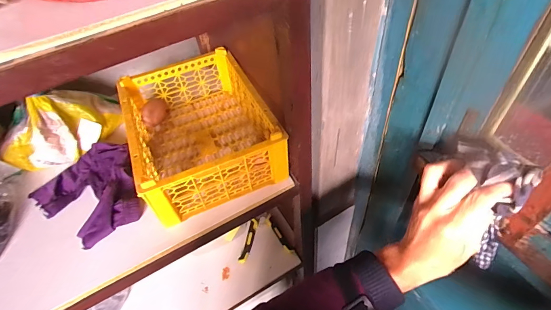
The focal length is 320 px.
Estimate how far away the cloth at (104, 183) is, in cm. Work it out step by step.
Opposite edges: (44, 214), (128, 148)
Real size ≈ 18.7 cm
Size in pixels = sqrt((128 - 44)^2 + (214 - 148)^2) = 107 px
Distance = focal length * real size / size in pixels = 320 * 18.7 / 107 = 55.9 cm
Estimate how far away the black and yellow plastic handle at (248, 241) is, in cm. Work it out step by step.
Opposite edges: (255, 218), (241, 263)
Real size ≈ 12.5 cm
Size in pixels = sqrt((255 - 241)^2 + (263 - 218)^2) = 47 px
Distance = focal length * real size / size in pixels = 320 * 12.5 / 47 = 85.1 cm
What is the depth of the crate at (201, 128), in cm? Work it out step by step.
Opposite edges: (135, 190), (284, 129)
Real size ≈ 30.1 cm
Size in pixels = sqrt((284 - 135)^2 + (190 - 129)^2) = 161 px
Distance = focal length * real size / size in pixels = 320 * 30.1 / 161 = 59.8 cm
